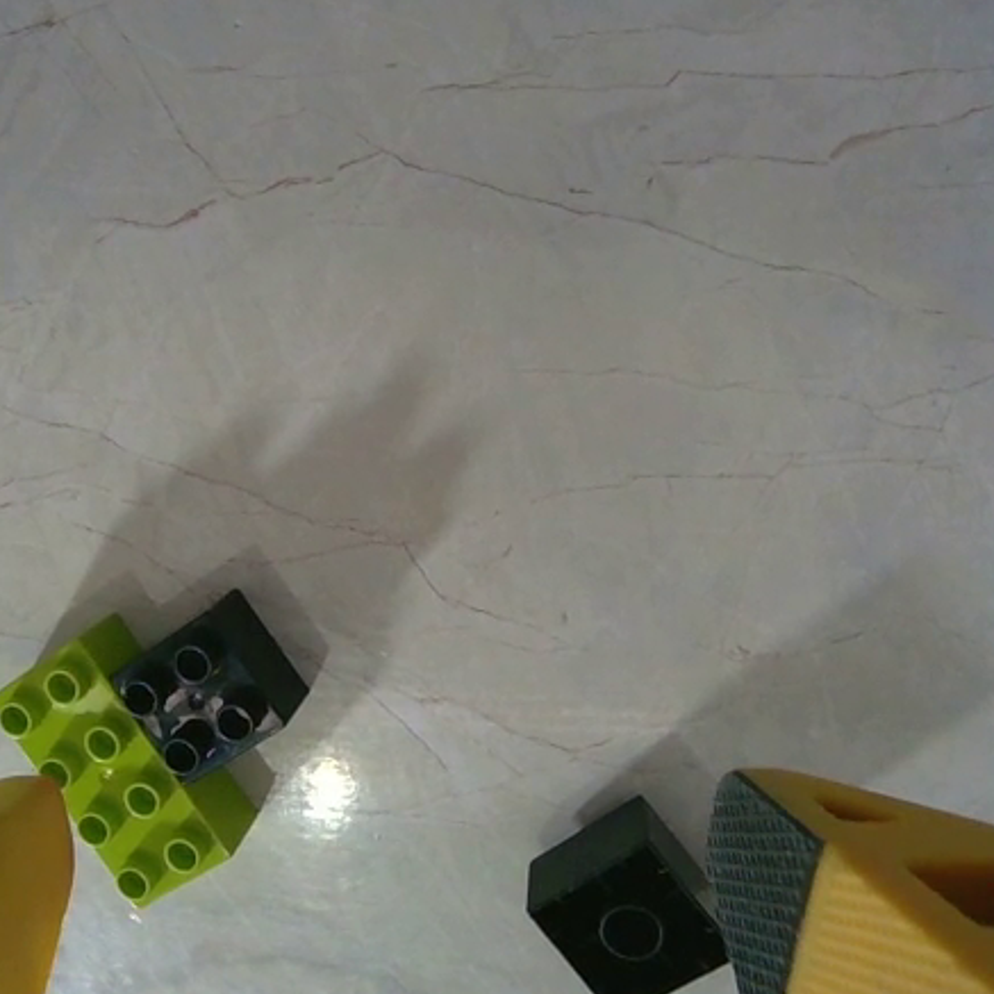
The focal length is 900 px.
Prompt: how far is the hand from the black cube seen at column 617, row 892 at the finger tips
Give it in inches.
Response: about 4.7 in

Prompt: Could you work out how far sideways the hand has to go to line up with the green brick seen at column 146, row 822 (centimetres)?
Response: left 5.6 cm

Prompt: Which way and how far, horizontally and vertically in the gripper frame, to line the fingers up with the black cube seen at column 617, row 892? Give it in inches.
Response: right 1.9 in, down 3.5 in

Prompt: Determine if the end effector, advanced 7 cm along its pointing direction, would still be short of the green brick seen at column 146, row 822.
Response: yep

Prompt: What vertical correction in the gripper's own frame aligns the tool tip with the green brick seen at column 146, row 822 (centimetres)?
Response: down 9.3 cm

